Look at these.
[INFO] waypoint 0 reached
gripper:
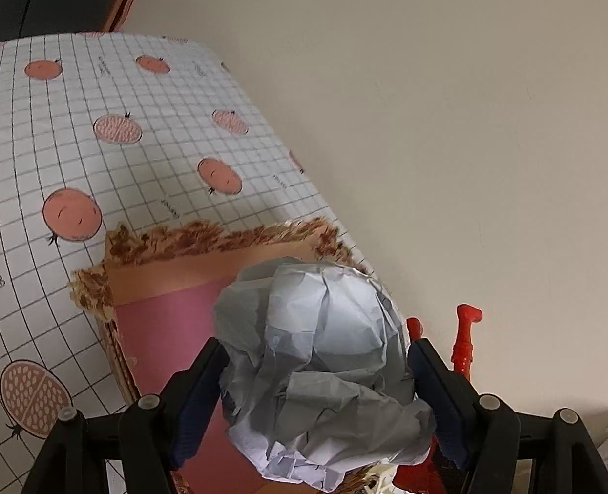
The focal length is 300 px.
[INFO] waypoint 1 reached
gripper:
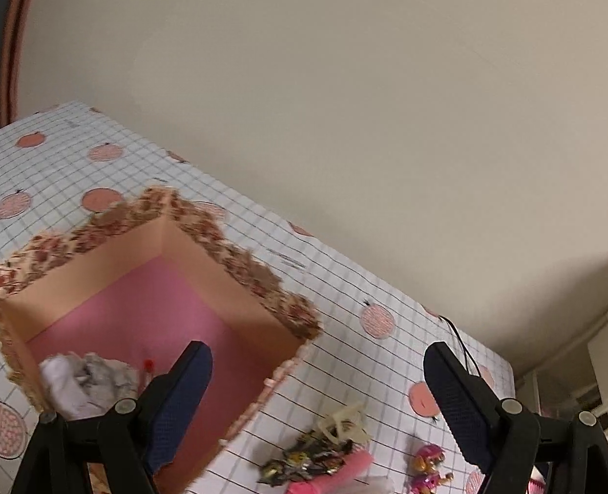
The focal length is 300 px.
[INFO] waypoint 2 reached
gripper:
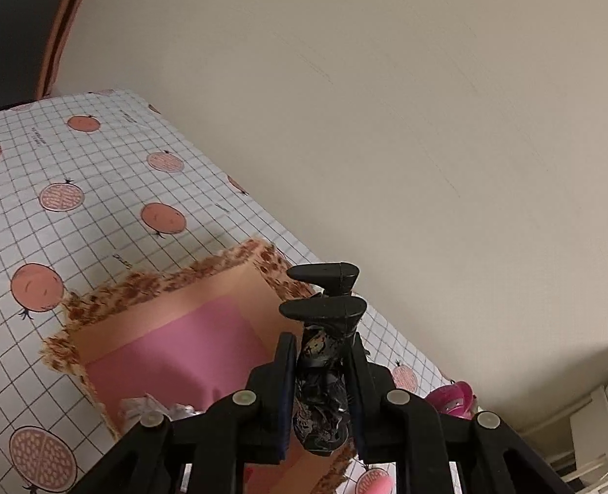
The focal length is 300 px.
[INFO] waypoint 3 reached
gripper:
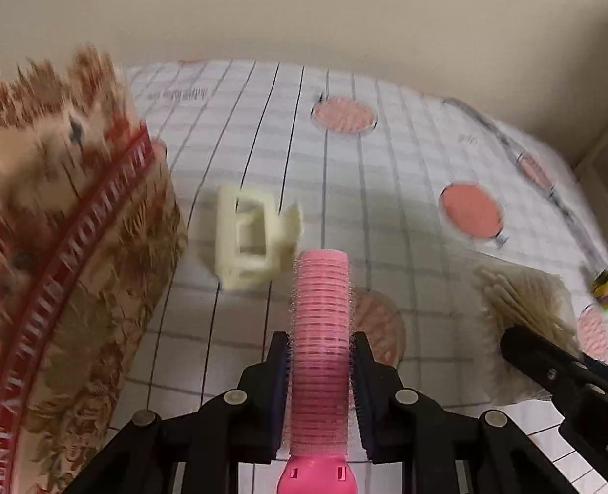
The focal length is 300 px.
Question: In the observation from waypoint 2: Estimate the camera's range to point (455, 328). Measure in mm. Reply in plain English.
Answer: The distance from the camera to point (455, 328) comes out to 516 mm.

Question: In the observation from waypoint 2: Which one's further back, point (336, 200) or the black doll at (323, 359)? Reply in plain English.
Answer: Of point (336, 200) and the black doll at (323, 359), the camera is farther from point (336, 200).

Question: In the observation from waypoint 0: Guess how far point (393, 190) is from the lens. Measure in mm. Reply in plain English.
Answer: Point (393, 190) sits 498 mm from the camera.

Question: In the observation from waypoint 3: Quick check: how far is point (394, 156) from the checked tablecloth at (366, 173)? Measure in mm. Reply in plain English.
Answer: Measured point to point, point (394, 156) and the checked tablecloth at (366, 173) are 37 mm apart.

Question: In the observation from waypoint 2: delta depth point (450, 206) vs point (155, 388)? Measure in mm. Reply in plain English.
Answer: The extra depth of point (450, 206) over point (155, 388) is 200 mm.

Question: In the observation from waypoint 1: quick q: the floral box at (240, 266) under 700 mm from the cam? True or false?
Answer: true

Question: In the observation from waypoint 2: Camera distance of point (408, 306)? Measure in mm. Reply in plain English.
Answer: Seen from the camera, point (408, 306) lies at a depth of 542 mm.

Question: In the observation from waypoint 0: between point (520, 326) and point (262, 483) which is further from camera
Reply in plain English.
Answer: Ranking point (520, 326) and point (262, 483) by depth, the farther comes out as point (520, 326).

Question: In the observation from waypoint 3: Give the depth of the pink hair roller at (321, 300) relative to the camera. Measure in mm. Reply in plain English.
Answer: The distance between the lens and the pink hair roller at (321, 300) is 117 mm.

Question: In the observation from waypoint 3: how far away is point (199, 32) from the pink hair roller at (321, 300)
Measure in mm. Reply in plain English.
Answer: The estimated distance from point (199, 32) to the pink hair roller at (321, 300) is 356 mm.

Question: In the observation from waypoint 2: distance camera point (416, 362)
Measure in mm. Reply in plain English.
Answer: The camera is separated from point (416, 362) by 517 mm.

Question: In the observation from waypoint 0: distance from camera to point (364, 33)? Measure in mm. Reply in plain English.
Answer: The estimated depth of point (364, 33) from the camera is 419 mm.

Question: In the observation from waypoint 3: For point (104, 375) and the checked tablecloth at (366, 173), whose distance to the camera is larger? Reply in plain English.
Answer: Of point (104, 375) and the checked tablecloth at (366, 173), the more remote from the camera is the checked tablecloth at (366, 173).

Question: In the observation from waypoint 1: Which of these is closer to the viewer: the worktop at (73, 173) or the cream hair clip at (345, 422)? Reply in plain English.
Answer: Looking at the worktop at (73, 173) and the cream hair clip at (345, 422), the camera sits closer to the cream hair clip.

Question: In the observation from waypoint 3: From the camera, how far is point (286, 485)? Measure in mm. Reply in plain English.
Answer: Measured from the camera, point (286, 485) is 77 mm away.

